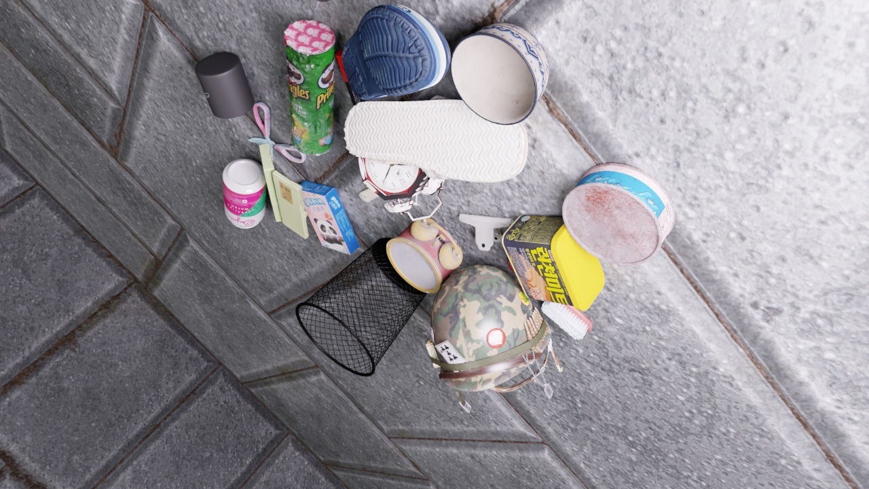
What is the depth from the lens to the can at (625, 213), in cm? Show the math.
Opposite edges: (578, 181), (660, 246)
Physical span parallel to the image plane ≈ 13.1 cm
Apparent span = √((660 − 578)² + (246 − 181)²) = 105 px
Focal length ≈ 620 px
Depth = focal length × physical span / apparent span = 620 × 13.1 / 105 = 77.4 cm
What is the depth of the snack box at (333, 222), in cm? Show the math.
Opposite edges: (313, 182), (343, 253)
Physical span parallel to the image plane ≈ 15.5 cm
Apparent span = √((343 − 313)² + (253 − 182)²) = 77 px
Depth = focal length × physical span / apparent span = 620 × 15.5 / 77 = 124.8 cm
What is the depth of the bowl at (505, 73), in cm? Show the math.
Opposite edges: (499, 22), (499, 124)
Physical span parallel to the image plane ≈ 11.8 cm
Apparent span = 124 − 22 = 102 px
Depth = focal length × physical span / apparent span = 620 × 11.8 / 102 = 71.7 cm
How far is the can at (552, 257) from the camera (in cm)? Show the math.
Opposite edges: (513, 221), (589, 307)
Physical span parallel to the image plane ≈ 16.6 cm
Apparent span = √((589 − 513)² + (307 − 221)²) = 115 px
Depth = focal length × physical span / apparent span = 620 × 16.6 / 115 = 89.5 cm
